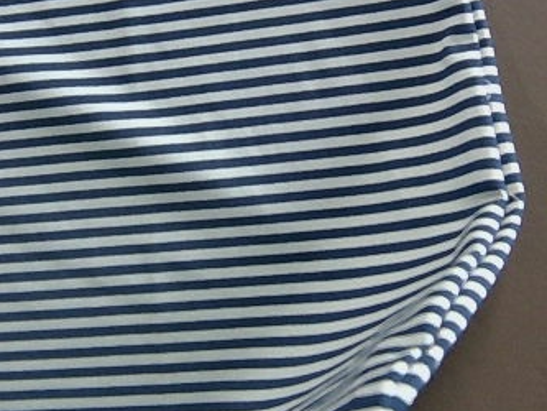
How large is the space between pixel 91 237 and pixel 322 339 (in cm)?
8.2

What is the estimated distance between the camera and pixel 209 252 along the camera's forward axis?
0.24 meters

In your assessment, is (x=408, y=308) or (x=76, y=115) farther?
(x=76, y=115)

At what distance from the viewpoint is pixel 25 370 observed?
0.830ft

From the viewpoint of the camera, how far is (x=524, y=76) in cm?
23.4

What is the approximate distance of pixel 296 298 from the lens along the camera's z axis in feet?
0.79

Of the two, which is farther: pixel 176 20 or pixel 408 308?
pixel 176 20

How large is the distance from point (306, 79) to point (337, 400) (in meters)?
0.10

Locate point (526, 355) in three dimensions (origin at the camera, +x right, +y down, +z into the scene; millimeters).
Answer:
(77, 45, 235)

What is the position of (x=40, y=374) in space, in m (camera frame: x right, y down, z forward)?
(-0.075, 0.054, 0.252)

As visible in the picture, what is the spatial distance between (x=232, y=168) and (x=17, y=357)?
93mm

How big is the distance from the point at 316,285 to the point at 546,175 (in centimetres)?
7.9

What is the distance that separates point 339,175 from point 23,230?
10.6cm

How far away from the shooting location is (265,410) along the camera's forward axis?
0.777 feet

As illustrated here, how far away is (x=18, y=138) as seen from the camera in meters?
0.26

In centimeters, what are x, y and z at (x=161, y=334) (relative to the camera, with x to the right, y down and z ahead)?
(-3.5, 4.0, 24.6)

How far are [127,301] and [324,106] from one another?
0.291ft

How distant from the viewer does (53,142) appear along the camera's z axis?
253 millimetres

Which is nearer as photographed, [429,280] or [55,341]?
[429,280]

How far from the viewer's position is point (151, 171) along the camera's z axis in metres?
0.25

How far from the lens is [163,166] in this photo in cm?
24.5
